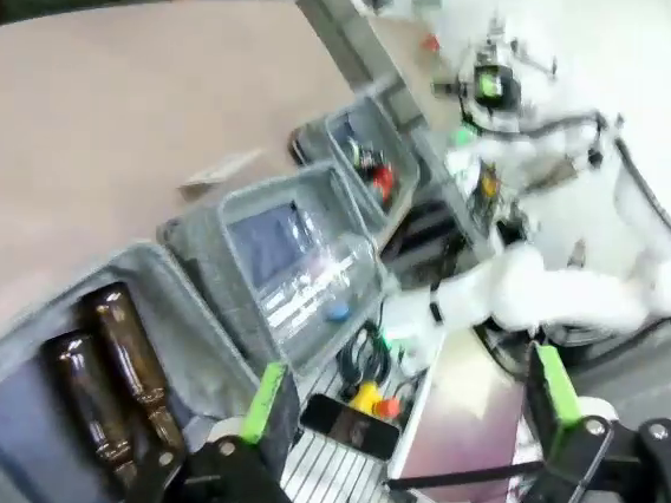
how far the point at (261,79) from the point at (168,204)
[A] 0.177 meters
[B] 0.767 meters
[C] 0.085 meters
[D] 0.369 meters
D
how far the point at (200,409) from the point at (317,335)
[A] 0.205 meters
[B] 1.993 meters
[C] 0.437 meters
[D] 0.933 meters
A
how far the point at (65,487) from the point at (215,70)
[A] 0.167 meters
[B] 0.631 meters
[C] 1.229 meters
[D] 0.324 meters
B
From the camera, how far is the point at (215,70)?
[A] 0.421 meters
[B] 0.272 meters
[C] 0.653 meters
C
